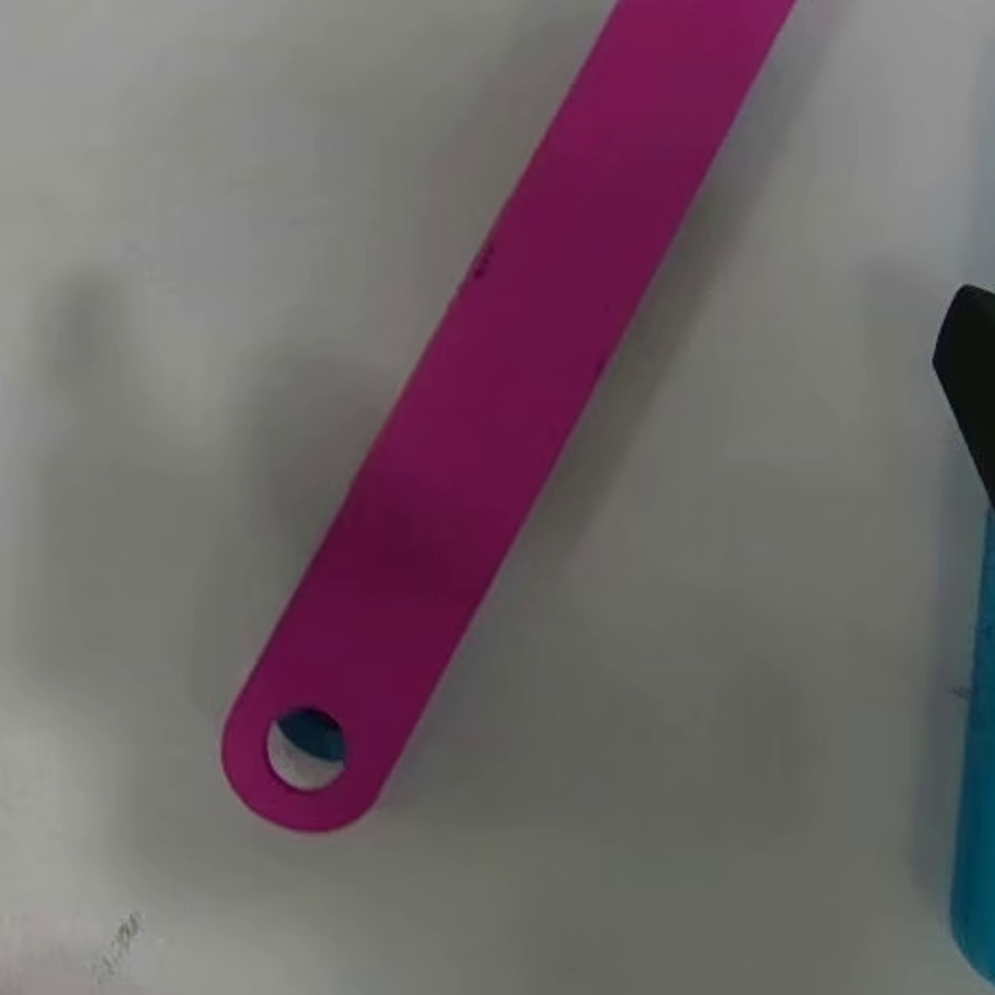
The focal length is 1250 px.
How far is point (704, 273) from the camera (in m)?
0.159
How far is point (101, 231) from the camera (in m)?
0.162
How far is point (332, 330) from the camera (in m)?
0.159
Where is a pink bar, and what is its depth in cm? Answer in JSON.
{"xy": [473, 437], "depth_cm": 14.4}
